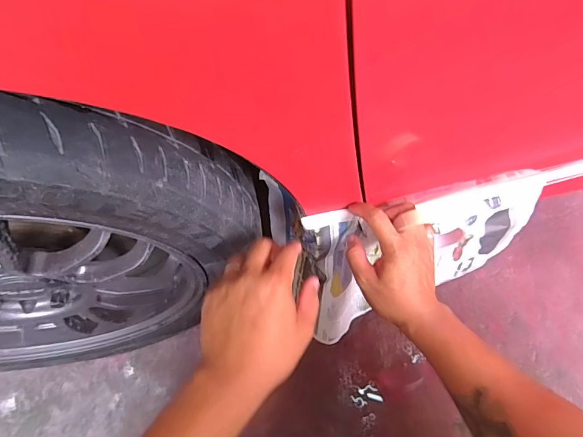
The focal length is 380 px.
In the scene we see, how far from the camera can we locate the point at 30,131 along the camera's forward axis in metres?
0.278

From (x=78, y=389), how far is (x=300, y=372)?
1.312 ft

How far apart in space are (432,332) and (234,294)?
8.44 inches

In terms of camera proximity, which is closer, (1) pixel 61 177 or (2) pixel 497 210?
(1) pixel 61 177

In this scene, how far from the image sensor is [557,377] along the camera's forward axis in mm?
620

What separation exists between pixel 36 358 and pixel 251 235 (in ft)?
1.517

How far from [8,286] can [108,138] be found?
290 mm

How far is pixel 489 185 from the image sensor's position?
1.742ft

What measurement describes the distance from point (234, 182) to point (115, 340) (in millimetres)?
419

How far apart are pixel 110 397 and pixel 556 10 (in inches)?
64.01

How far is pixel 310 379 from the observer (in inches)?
25.81

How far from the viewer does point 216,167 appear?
402 mm

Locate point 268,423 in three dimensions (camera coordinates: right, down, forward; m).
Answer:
(-0.036, 0.337, 0.631)

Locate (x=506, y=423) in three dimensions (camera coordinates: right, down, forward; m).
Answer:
(0.192, 0.183, 0.333)

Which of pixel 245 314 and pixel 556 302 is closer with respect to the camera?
pixel 245 314

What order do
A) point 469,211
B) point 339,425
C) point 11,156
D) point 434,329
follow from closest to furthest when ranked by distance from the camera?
1. point 11,156
2. point 434,329
3. point 469,211
4. point 339,425

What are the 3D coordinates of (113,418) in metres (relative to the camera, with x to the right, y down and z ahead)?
(-0.307, 0.347, 0.681)

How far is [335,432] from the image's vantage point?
0.623m

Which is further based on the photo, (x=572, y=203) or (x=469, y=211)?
(x=572, y=203)

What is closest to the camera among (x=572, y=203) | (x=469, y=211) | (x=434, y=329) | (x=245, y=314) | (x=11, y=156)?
(x=11, y=156)

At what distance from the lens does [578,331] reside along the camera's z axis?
658 mm

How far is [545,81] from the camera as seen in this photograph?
4.110 ft

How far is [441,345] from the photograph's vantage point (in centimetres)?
38.7
